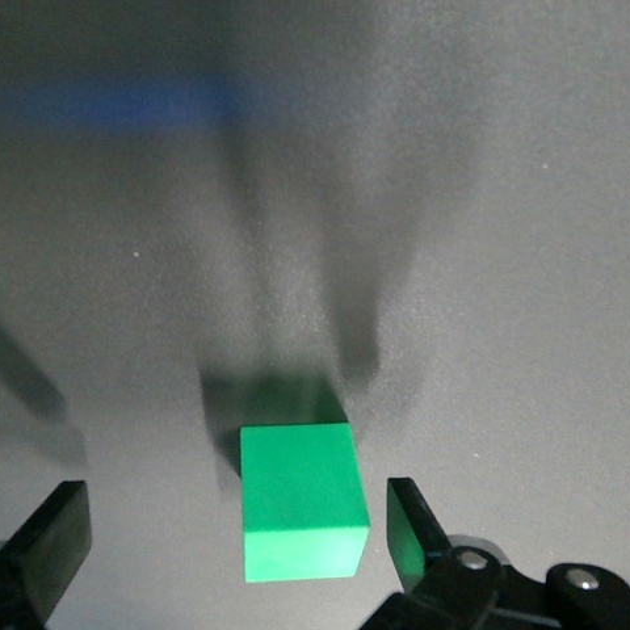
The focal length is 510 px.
Q1. Teleop here, how wide is the green cube located at <301, 496> so I can set the jaws? Give it in centimeters. Digits only.
A1. 3

Q2. Need depth of the green cube located at <301, 496> from the camera. Give it in centimeters. Digits only.
A2. 14

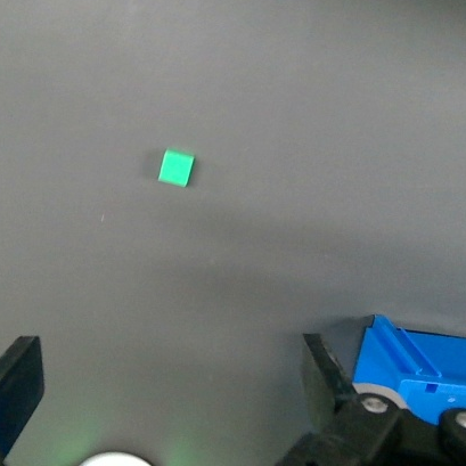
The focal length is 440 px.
Q3. Need depth of the green cube located at <176, 168> from the camera. Give it in centimeters. Digits only.
A3. 55

